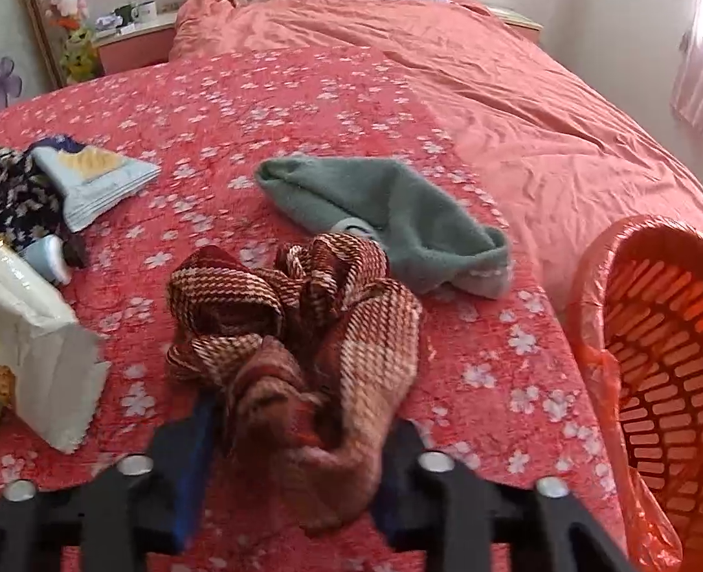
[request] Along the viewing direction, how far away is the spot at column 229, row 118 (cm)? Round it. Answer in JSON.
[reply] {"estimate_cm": 23}
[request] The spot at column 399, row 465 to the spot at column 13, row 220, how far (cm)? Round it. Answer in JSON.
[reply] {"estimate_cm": 18}
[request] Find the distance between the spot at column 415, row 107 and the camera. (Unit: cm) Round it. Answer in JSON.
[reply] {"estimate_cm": 26}
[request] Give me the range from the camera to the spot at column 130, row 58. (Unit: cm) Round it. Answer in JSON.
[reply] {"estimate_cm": 139}
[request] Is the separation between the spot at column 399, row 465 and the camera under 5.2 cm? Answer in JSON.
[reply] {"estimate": false}
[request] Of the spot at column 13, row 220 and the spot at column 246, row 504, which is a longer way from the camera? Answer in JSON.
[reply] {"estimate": "spot at column 13, row 220"}
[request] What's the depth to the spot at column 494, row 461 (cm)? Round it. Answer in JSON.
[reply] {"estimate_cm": 12}
